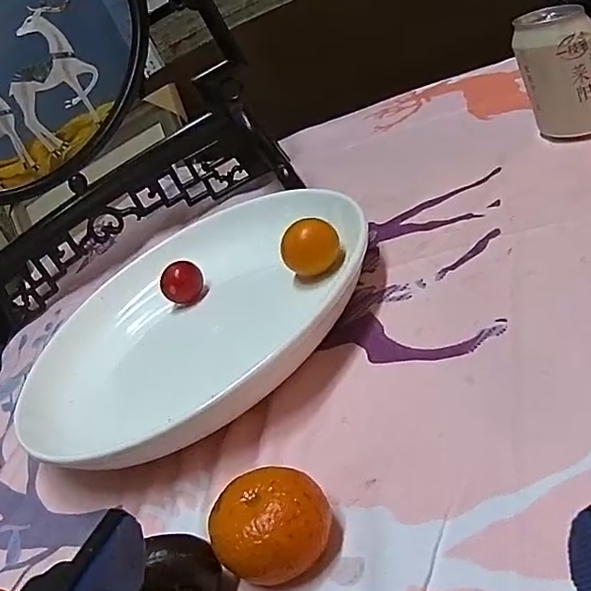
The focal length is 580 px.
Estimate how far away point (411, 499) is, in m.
0.206
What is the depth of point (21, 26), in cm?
40.7
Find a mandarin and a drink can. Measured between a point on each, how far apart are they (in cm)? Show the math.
Mandarin: at (271, 524), depth ≈ 18.7 cm
Drink can: at (566, 72), depth ≈ 33.3 cm
Difference across the image ≈ 29.7 cm
Depth difference = 33.3 - 18.7 = 14.6 cm
Straight-line distance = sqrt(difference across the image^2 + depth difference^2) = sqrt(29.7^2 + 14.6^2) = 33.1 cm
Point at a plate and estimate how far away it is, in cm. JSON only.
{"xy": [145, 402], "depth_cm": 32.5}
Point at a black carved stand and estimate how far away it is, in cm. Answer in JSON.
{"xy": [9, 56], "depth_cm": 41.7}
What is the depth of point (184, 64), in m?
1.130
